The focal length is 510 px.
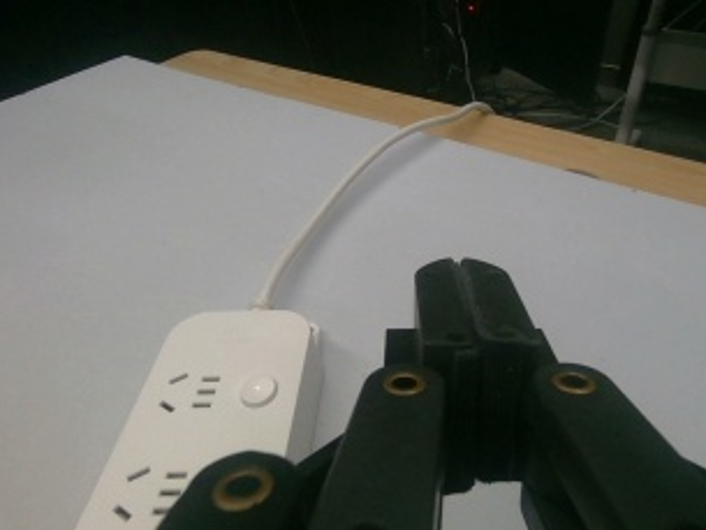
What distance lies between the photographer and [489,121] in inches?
19.09

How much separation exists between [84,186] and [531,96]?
6.636 ft

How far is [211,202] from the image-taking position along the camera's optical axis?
385 millimetres

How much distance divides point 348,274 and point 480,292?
223 mm

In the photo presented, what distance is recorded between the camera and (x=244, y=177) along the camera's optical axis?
407 mm

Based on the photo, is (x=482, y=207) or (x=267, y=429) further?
(x=482, y=207)

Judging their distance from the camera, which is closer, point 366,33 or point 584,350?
point 584,350

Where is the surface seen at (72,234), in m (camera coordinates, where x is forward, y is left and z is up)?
(0.368, 0.193, 0.021)

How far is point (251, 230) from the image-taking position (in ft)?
1.162

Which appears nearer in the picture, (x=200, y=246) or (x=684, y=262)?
(x=684, y=262)

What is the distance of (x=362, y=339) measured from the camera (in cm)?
27.1

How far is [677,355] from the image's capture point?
0.790 ft

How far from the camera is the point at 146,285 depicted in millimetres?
320

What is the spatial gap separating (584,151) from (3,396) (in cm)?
44.1

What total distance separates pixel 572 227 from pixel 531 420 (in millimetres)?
286

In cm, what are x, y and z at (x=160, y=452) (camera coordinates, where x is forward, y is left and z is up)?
(20.0, 7.3, -7.2)

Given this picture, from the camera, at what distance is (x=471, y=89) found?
209.5 cm

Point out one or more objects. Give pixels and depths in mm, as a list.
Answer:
- table (651, 174): 388 mm
- strip (207, 436): 203 mm
